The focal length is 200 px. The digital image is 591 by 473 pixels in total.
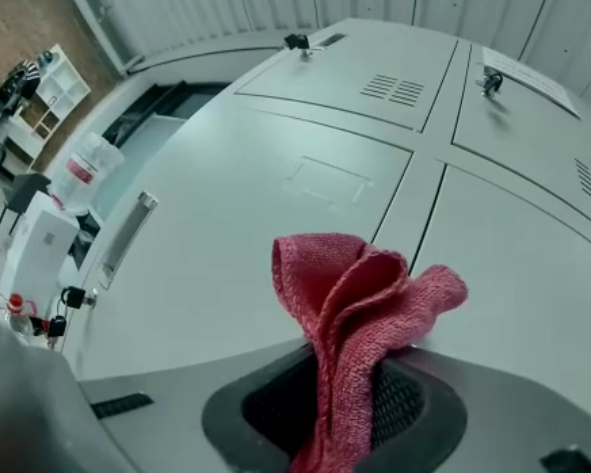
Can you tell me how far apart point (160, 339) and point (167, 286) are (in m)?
0.042

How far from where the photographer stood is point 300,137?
0.190m

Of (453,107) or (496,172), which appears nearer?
(496,172)

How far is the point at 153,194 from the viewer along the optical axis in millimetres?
213

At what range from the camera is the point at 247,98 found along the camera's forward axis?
25.1 cm

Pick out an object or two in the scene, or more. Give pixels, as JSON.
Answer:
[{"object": "red cloth", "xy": [350, 344]}]

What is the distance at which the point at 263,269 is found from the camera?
144 mm

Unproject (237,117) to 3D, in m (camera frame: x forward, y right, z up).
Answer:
(0.233, -0.075, 0.143)

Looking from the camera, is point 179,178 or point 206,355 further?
point 179,178

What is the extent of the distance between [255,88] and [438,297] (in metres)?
0.324

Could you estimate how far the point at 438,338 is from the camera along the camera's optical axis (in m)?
0.096

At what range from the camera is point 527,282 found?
0.281 feet

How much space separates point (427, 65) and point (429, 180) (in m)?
0.244

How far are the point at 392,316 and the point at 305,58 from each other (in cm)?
38.4

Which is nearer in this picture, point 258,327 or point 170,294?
point 258,327

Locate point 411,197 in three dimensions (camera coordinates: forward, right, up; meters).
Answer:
(0.136, 0.086, 0.030)

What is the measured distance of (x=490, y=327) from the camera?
0.086 meters

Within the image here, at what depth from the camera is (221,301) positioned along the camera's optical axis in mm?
143
